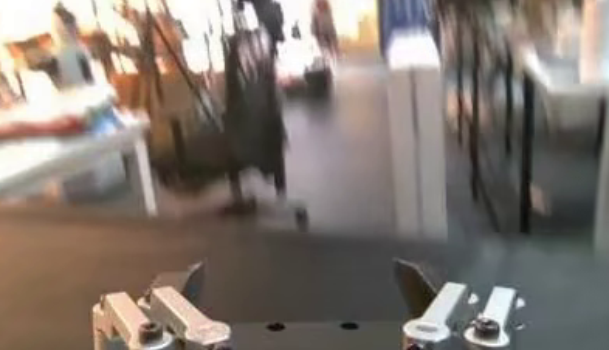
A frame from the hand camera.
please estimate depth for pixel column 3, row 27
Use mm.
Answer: 4057
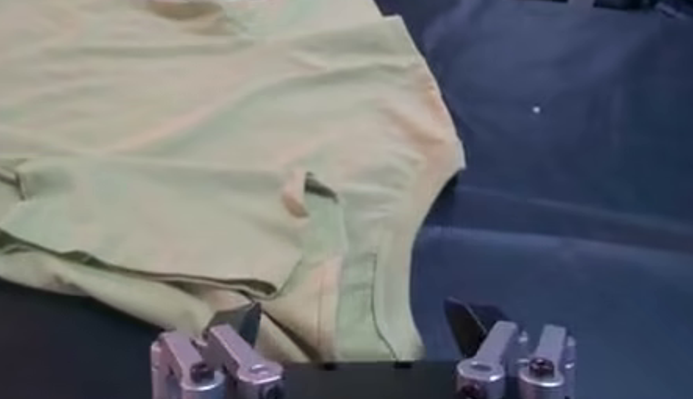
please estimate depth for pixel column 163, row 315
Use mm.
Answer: 259
